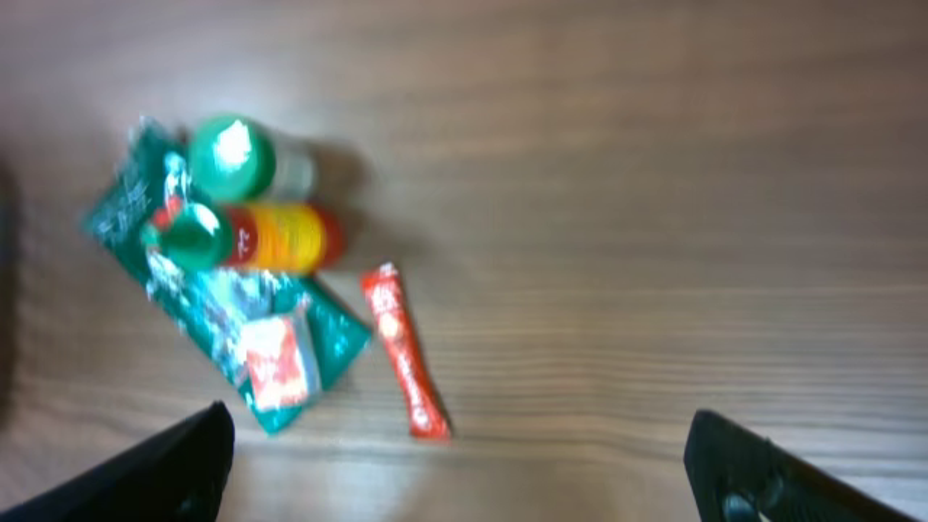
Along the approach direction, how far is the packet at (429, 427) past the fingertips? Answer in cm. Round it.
Roughly 24 cm.
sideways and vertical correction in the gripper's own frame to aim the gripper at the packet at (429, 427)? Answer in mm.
You'd move 27 mm left and 228 mm down.
